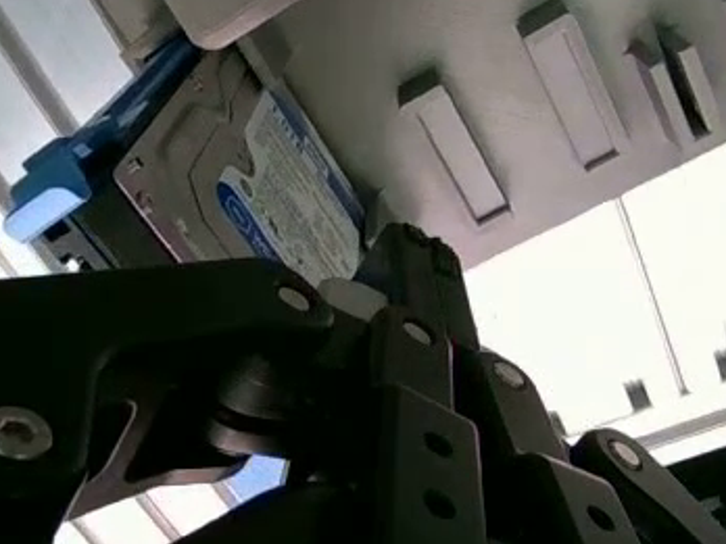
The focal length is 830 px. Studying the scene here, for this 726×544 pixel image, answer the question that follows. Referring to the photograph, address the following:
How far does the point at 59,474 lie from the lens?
2.83 inches

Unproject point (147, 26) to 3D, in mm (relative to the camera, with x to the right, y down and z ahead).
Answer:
(-74, -84, 288)

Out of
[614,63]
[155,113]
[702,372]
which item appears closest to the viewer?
[155,113]

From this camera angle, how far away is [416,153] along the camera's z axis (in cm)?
30.6

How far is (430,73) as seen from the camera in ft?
0.960

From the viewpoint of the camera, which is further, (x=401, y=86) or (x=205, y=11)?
(x=401, y=86)

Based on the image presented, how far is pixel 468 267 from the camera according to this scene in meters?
0.330

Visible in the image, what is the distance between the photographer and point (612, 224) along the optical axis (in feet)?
1.069

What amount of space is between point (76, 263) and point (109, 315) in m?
0.083

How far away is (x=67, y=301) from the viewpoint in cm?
9.3

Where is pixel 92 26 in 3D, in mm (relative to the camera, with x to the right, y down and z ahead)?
(-95, -87, 295)

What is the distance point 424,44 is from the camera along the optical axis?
0.947 ft

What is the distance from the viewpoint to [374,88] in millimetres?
296

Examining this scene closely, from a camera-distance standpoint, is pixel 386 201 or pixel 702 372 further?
pixel 702 372

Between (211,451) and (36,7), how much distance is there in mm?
237

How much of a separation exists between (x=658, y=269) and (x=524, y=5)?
0.122 meters

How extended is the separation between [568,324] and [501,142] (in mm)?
90

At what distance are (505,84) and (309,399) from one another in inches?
8.14

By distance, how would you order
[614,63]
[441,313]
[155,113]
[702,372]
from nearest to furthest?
[441,313]
[155,113]
[614,63]
[702,372]

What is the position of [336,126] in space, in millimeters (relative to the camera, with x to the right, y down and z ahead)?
(-9, -52, 302)

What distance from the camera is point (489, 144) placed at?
11.97 inches

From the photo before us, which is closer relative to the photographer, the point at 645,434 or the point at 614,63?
the point at 614,63

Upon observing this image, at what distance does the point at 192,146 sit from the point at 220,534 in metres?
0.130
